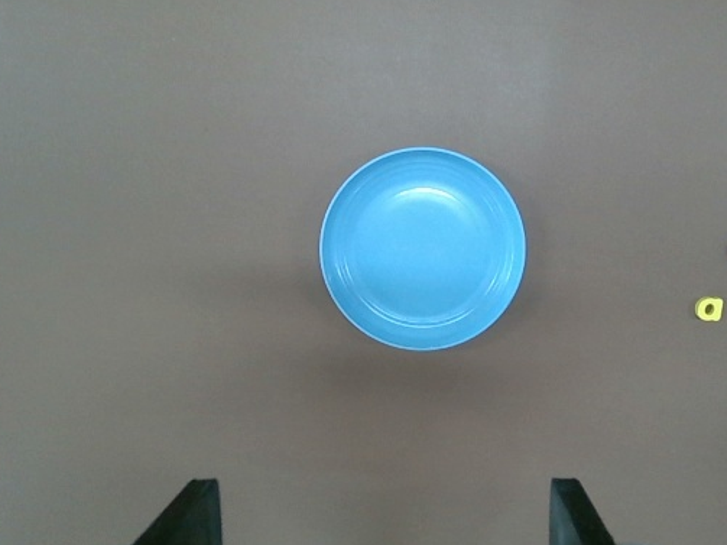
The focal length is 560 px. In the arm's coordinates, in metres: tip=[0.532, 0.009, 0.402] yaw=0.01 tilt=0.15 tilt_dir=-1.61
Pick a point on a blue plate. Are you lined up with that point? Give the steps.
Blue plate: pixel (422, 230)
Where the gripper would land: (414, 249)
Error right in the picture ≈ 0.008 m
Error up in the picture ≈ 0.018 m
Picture right, in the arm's axes = (cos(yaw), sin(yaw)) = (cos(0.01), sin(0.01)) = (1.000, 0.010)
Picture up, in the arm's axes = (-sin(yaw), cos(yaw)) = (-0.010, 1.000)
Move = error right · picture right + error up · picture up = 0.008 · (1.000, 0.010) + 0.018 · (-0.010, 1.000) = (0.008, 0.018) m
Goal = tip + move = (0.532, 0.009) + (0.008, 0.018) = (0.540, 0.027) m
Length of the move = √(0.008² + 0.018²) = 0.01970 m
Lined up (within 0.02 m)? 0.01970 < 0.02, so yes
